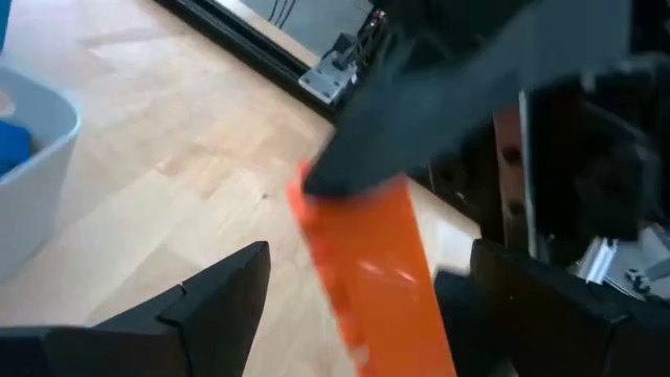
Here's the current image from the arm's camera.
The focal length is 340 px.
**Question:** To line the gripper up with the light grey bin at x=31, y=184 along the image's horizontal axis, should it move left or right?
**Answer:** left

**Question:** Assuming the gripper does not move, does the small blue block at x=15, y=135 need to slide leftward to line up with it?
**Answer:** no

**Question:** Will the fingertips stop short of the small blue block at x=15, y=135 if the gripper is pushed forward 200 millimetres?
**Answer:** no

